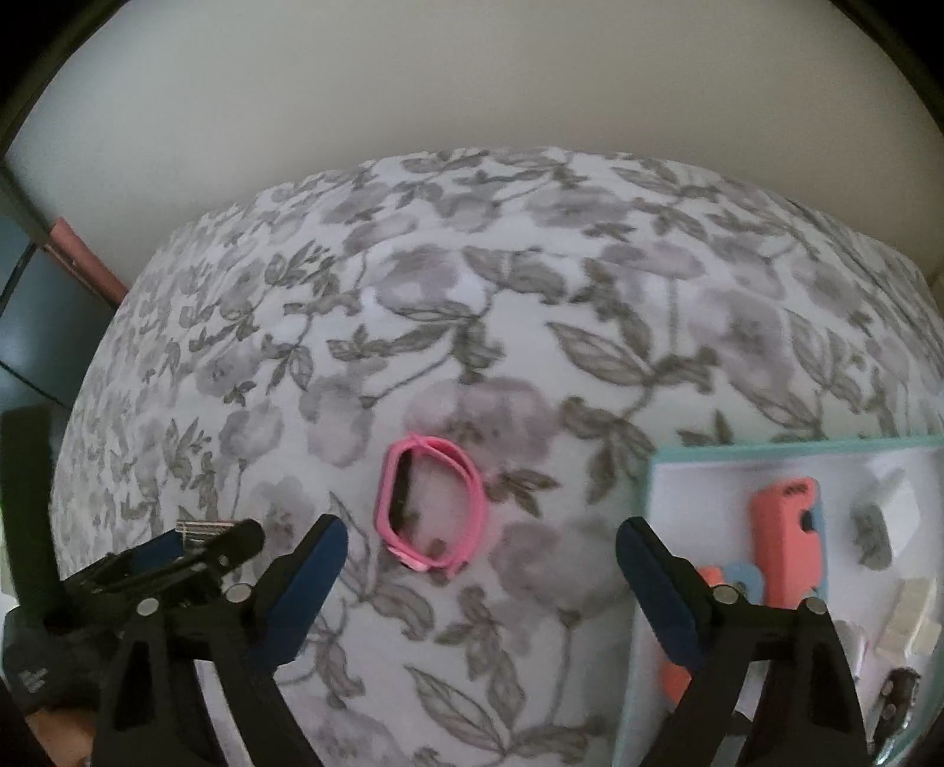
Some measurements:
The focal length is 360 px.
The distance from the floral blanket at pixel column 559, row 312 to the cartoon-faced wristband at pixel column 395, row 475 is 0.125 m.
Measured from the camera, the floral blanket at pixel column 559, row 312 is 0.197 m away.
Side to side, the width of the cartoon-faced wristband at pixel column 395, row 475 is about 0.050 m.
